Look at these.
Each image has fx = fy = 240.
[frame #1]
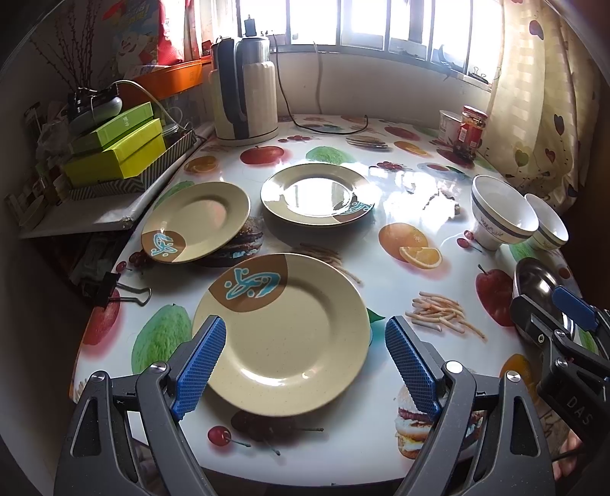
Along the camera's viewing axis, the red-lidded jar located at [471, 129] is 37.8 cm out.
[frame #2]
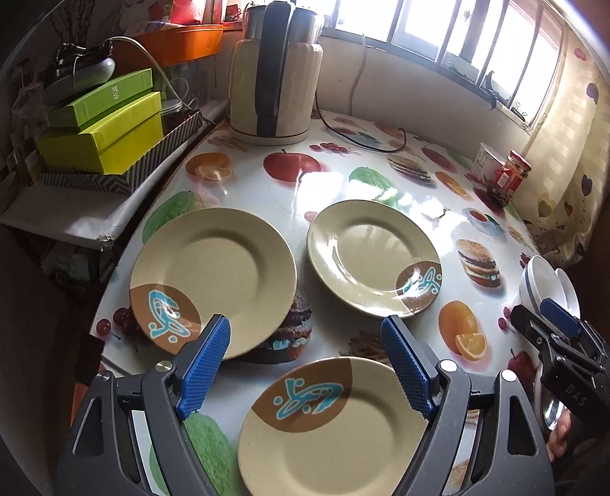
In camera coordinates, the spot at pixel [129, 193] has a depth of 24.7 cm.
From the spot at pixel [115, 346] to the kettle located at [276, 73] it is 32.6 cm.
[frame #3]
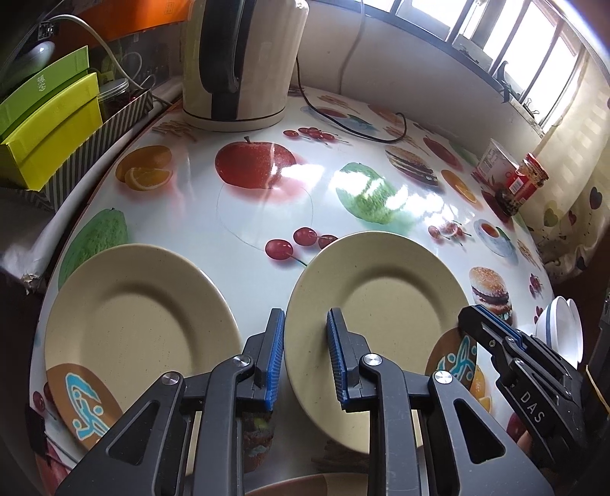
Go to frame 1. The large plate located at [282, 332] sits 18.9 cm from the camera.
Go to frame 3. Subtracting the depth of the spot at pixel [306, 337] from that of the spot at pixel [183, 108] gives 11.3 cm.
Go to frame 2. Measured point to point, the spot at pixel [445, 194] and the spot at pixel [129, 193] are 50.8 cm apart.
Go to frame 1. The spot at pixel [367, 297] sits 21.2 cm from the camera.
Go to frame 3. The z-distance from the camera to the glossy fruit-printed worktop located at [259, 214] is 18.6 cm.
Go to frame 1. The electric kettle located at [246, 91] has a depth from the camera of 35.7 cm.
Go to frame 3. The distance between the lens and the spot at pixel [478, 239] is 25.5 cm.
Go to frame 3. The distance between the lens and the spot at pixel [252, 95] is 21.2 cm.
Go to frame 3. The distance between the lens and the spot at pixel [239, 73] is 17.9 cm.
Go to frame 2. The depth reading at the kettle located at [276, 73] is 21.0 cm.
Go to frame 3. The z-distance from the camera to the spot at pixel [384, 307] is 14.2 cm.
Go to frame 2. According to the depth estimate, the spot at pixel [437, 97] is 43.6 cm from the camera.
